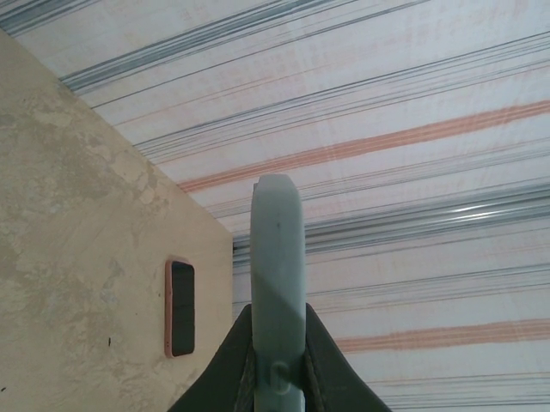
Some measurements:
Please report the distance between the lens and the phone case at (181, 309). Use m. Answer: The range from the camera to the phone case at (181, 309) is 0.543 metres.
Please report the distance between the lens and the point at (279, 222). Use m. Answer: The range from the camera to the point at (279, 222) is 0.072 metres.
Please report the distance between the lens and the point at (207, 227). Use m. Answer: The range from the camera to the point at (207, 227) is 0.713 metres.
Please report the distance between the lens and the point at (443, 242). Use m. Answer: The range from the camera to the point at (443, 242) is 0.747 metres.
